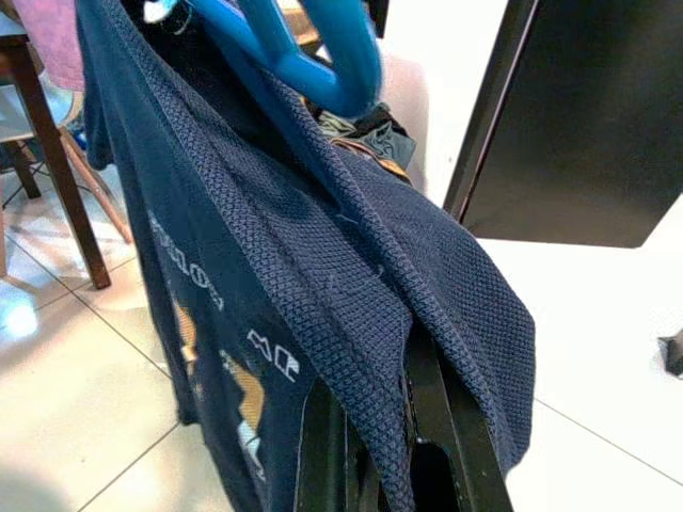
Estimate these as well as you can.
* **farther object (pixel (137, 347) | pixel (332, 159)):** pixel (137, 347)
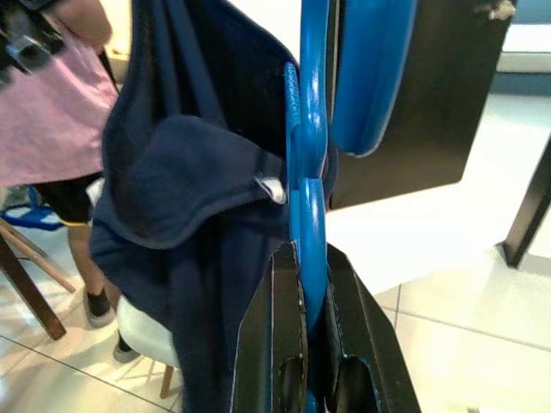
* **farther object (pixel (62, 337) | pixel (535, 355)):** pixel (62, 337)
